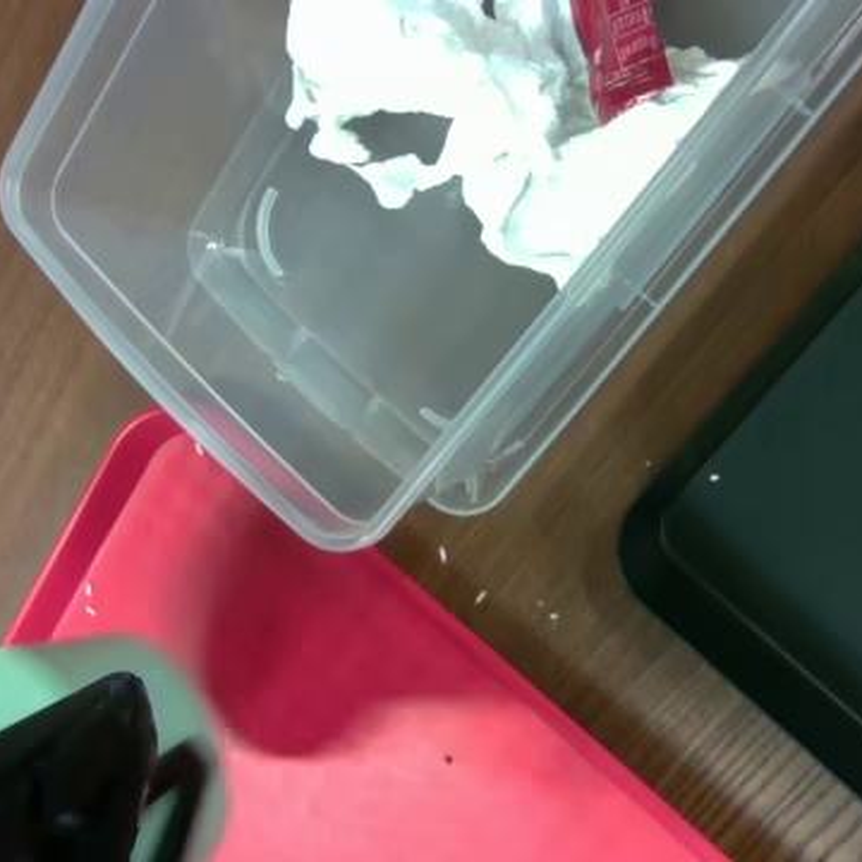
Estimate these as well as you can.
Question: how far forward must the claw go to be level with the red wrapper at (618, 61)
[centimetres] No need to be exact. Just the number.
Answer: 21

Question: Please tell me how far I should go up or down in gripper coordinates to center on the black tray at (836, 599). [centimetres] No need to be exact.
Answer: 10 down

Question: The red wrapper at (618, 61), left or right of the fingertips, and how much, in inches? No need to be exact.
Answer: 1 to the right

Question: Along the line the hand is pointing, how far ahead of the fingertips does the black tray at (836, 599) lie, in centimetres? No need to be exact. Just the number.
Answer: 16

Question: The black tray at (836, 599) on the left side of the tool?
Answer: no

